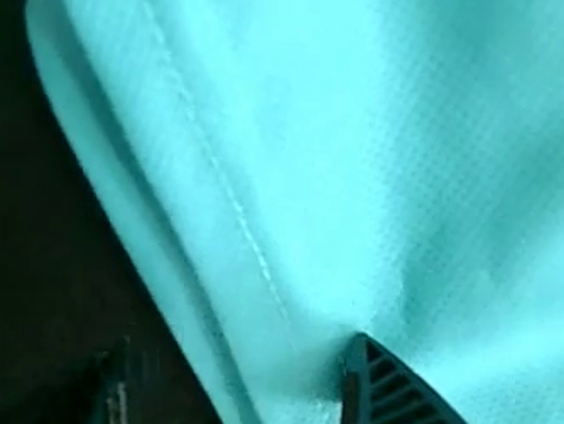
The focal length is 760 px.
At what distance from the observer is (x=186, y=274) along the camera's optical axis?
131 millimetres

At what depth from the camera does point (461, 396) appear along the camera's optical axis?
139mm

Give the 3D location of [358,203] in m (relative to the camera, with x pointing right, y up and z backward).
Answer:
(0.013, 0.001, -0.128)

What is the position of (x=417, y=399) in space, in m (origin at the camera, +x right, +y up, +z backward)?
(0.020, -0.027, -0.113)

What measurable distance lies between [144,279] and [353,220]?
3.7 cm

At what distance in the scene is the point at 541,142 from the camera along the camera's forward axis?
12.2cm

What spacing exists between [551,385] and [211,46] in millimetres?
84

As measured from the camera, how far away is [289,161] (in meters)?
0.124

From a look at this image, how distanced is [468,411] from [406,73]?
6.3 cm

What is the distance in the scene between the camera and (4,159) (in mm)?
122

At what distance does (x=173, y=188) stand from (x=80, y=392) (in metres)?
0.035

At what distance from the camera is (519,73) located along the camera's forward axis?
0.118 m

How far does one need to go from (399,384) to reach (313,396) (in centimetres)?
2.7

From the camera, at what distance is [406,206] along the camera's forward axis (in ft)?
0.422

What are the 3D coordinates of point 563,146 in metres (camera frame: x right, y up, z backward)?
(0.042, 0.010, -0.122)

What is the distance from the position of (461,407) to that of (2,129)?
9.4 centimetres

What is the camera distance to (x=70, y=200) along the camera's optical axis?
12.5cm

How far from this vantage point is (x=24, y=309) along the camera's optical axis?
135 mm
